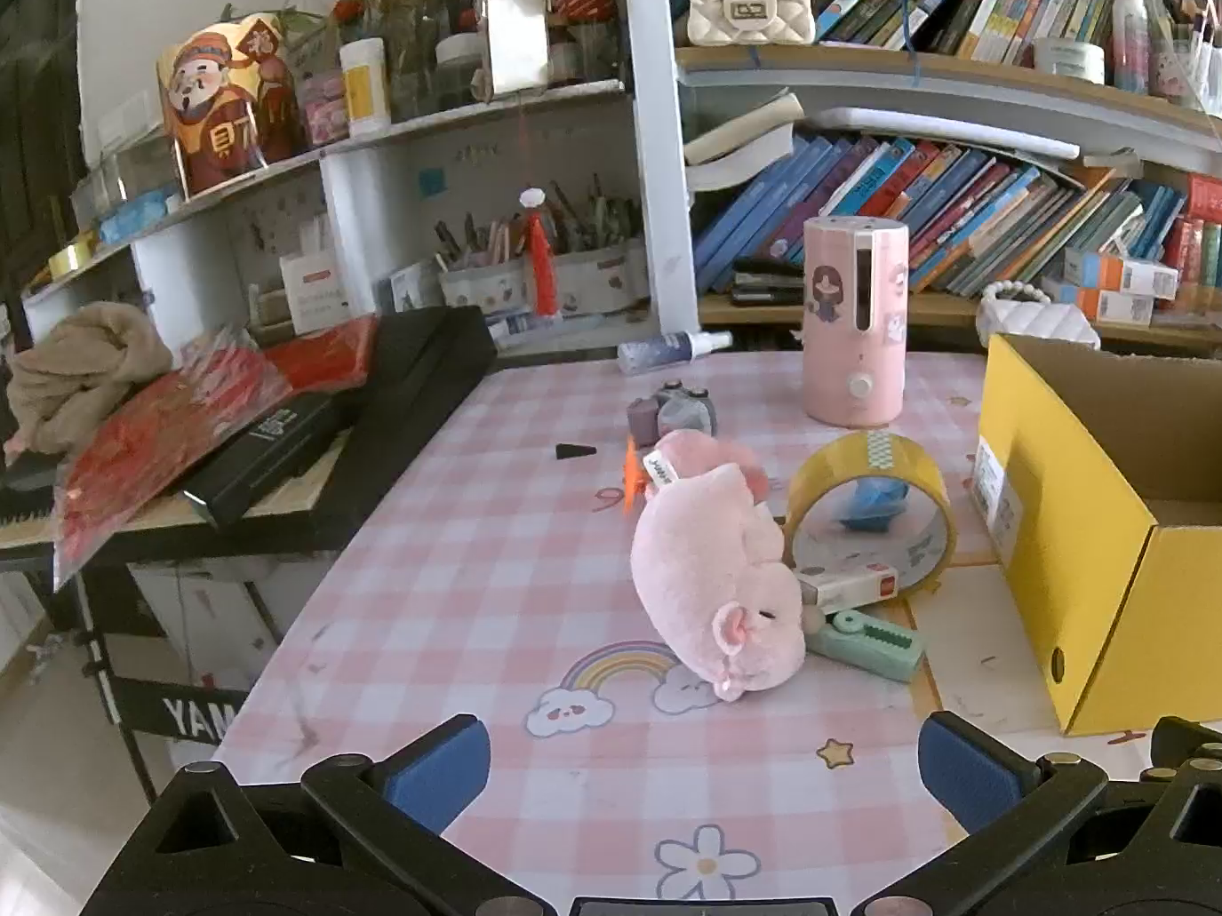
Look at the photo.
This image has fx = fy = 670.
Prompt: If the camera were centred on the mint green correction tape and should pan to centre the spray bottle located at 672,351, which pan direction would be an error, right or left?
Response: right

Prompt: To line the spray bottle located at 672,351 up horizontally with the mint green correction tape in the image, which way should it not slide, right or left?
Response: left

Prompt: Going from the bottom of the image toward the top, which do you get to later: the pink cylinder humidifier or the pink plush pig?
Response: the pink cylinder humidifier

